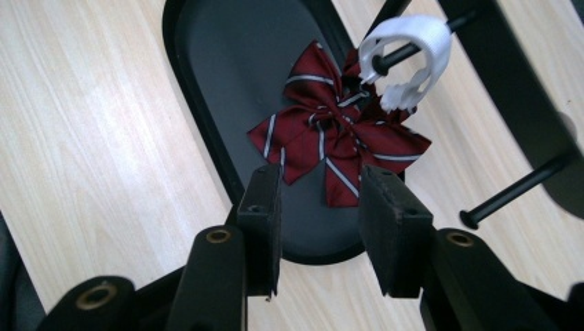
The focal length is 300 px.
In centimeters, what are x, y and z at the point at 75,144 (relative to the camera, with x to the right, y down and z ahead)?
(-20.1, -2.0, 27.6)

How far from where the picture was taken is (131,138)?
0.922 feet

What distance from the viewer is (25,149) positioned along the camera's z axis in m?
0.273

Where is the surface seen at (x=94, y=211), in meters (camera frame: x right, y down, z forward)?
(-0.182, 0.043, 0.274)

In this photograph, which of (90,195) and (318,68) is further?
(90,195)

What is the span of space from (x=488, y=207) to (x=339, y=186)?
0.170 m

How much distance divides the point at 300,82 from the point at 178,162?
0.447 ft

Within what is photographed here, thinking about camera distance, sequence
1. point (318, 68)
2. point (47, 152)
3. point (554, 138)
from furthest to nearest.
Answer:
point (47, 152) → point (318, 68) → point (554, 138)

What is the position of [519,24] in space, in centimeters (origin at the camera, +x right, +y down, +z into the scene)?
(24.3, -15.0, 31.6)

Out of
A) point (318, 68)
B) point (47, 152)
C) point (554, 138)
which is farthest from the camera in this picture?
point (47, 152)

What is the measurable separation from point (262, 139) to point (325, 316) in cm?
17.8

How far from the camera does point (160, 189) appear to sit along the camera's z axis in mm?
280

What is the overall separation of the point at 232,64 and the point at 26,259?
0.845 feet

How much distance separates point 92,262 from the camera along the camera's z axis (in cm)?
27.1

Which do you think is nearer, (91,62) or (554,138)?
(554,138)

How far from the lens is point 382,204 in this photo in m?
0.082

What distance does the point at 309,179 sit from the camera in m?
0.288

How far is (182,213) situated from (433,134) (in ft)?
0.847

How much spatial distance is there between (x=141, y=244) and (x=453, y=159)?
31.5cm

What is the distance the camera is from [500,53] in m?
0.111

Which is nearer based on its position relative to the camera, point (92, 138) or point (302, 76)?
point (302, 76)

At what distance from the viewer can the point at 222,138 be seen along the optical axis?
28.5cm

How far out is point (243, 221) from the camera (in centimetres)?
7.3
